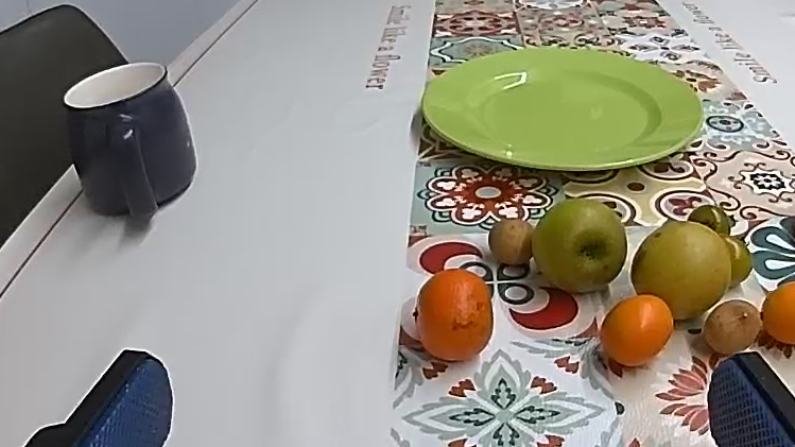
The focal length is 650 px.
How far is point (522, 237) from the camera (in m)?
0.347
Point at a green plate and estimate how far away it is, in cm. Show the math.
Pixel: (538, 108)
Endpoints: (422, 101), (701, 117)
Apparent span = √((701 − 422)² + (117 − 101)²) = 279 px
Actual span ≈ 21.5 cm
Distance = focal length × actual span / apparent span = 650 × 21.5 / 279 = 50.1 cm
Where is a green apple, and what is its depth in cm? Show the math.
Pixel: (580, 247)
Endpoints: (532, 245), (626, 245)
Apparent span = 626 − 532 = 94 px
Actual span ≈ 4.8 cm
Distance = focal length × actual span / apparent span = 650 × 4.8 / 94 = 33.2 cm
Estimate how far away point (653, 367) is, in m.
0.286
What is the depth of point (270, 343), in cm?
31.4
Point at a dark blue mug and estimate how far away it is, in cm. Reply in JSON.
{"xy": [131, 147], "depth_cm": 37.6}
